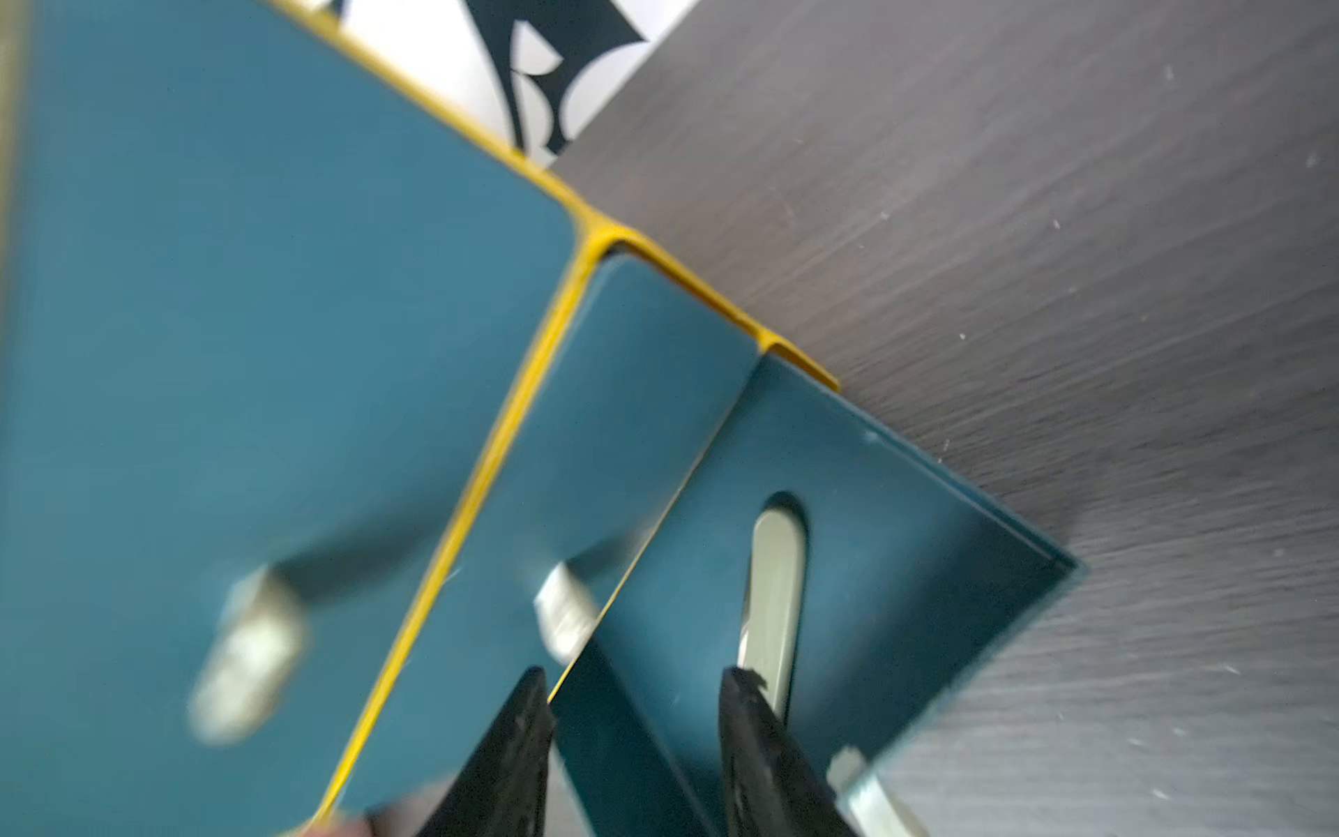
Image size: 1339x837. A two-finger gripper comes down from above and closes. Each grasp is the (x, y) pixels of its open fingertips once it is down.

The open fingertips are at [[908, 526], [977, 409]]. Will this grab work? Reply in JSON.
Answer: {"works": true}

